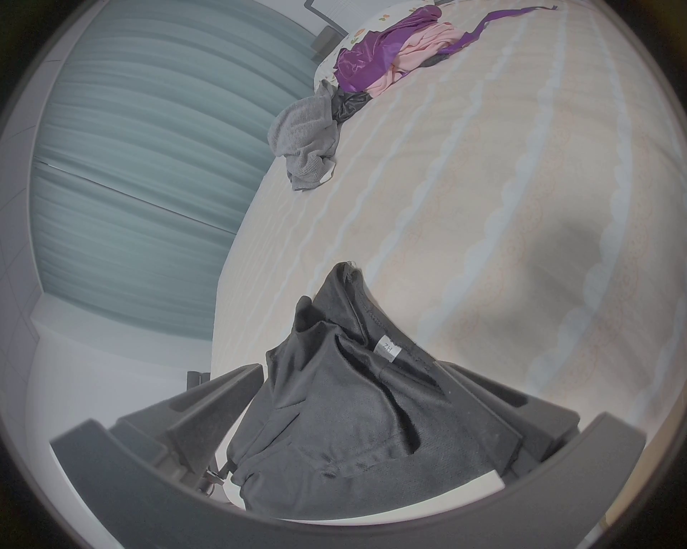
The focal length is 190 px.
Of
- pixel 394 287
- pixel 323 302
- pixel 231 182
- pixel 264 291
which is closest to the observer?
pixel 394 287

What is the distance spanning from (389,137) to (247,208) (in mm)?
1467

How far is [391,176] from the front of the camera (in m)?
0.20

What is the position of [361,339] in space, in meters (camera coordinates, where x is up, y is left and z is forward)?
(-0.056, -0.016, 0.154)

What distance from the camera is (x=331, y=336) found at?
173mm

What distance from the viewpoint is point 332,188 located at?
0.944 feet

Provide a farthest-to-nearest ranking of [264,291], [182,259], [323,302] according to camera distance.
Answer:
[182,259]
[264,291]
[323,302]

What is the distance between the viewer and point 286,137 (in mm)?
308

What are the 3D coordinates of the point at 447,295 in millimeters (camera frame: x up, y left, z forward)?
(-15, -75, 122)

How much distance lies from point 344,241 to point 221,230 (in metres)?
1.60

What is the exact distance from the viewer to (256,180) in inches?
49.67

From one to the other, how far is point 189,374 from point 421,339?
2728 millimetres

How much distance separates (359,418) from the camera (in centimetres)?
12.3

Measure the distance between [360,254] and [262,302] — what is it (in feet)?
0.92

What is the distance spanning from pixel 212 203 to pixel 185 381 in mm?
2098

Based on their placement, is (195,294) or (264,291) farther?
(195,294)

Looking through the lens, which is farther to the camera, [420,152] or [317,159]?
[317,159]

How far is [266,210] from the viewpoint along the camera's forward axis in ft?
2.03

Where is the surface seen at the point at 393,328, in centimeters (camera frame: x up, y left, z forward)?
(-4.4, -4.1, 14.4)

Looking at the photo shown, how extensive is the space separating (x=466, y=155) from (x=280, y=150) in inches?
13.55

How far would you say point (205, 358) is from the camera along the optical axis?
204.2cm

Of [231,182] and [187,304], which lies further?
[187,304]

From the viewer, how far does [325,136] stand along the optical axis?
1.085 ft
